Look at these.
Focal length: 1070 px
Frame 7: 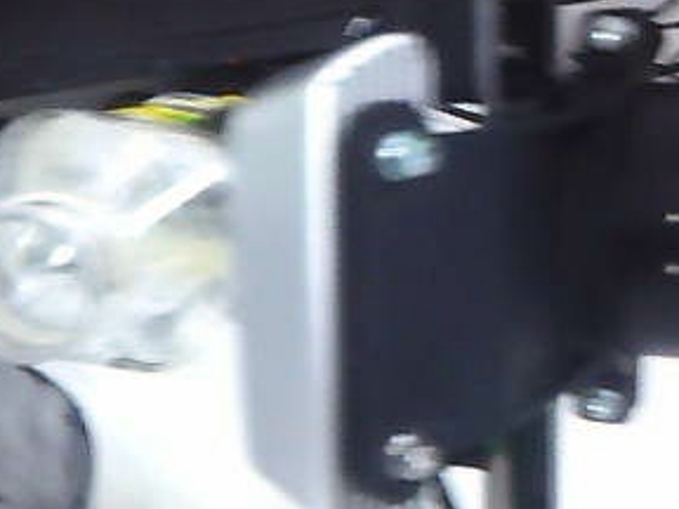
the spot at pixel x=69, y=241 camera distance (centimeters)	19.7
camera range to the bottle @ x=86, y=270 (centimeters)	20.0
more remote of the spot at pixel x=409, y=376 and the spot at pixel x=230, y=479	spot at pixel x=230, y=479
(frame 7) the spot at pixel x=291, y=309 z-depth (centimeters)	15.8
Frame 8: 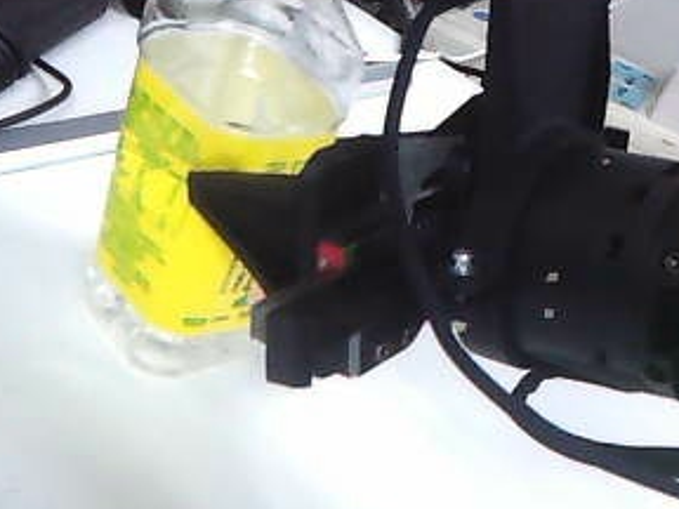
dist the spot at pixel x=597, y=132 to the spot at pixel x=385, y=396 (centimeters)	15.2
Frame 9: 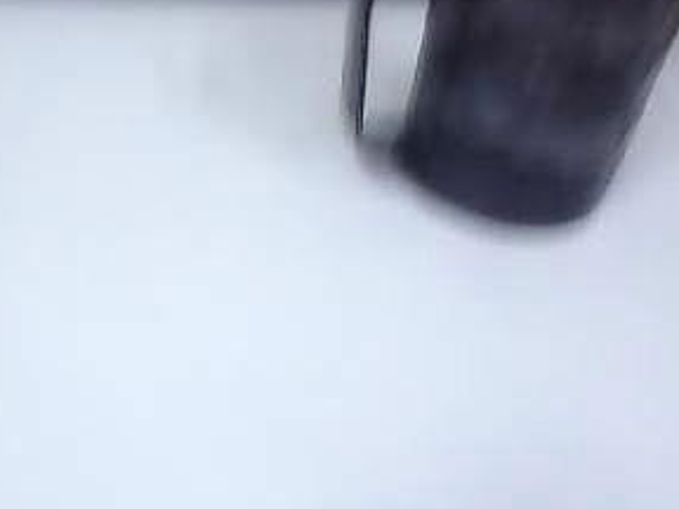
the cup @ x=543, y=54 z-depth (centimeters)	31.3
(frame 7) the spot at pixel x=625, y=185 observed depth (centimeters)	20.3
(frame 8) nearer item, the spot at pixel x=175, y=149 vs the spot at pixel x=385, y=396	spot at pixel x=175, y=149
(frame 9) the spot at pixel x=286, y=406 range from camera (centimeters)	27.7
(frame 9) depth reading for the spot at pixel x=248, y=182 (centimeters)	35.6
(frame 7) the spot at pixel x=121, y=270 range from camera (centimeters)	20.5
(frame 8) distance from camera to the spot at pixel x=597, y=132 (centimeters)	27.2
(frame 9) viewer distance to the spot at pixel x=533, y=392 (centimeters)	29.7
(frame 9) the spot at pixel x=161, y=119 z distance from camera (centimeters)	37.9
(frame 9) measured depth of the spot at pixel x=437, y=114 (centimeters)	34.5
